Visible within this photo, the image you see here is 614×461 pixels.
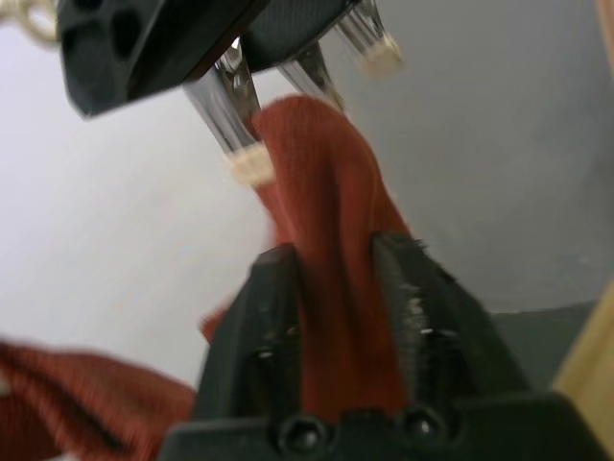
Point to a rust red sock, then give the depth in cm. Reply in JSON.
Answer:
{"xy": [331, 202], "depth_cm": 9.7}

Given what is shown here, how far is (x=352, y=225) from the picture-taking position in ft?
0.32

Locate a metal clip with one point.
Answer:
(231,107)

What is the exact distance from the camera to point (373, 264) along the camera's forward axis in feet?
0.33

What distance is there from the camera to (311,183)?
95 mm

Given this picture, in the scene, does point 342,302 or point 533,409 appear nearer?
point 533,409

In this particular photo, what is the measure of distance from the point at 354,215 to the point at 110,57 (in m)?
0.06

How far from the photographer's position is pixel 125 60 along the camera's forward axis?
71 millimetres

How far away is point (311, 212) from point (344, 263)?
0.62 inches

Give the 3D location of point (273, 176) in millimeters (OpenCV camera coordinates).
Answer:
(-11, -12, 96)

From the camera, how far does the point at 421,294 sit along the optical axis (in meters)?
0.08

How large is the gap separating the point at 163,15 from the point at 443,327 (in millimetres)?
74

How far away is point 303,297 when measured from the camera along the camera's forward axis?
0.326ft

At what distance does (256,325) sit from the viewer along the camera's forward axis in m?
0.07

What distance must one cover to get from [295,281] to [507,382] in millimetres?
46

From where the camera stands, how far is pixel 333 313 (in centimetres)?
10.1

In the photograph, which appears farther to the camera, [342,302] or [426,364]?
[342,302]

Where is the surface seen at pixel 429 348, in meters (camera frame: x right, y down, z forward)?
(0.020, 0.022, 0.068)

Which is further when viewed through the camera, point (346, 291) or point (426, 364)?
point (346, 291)
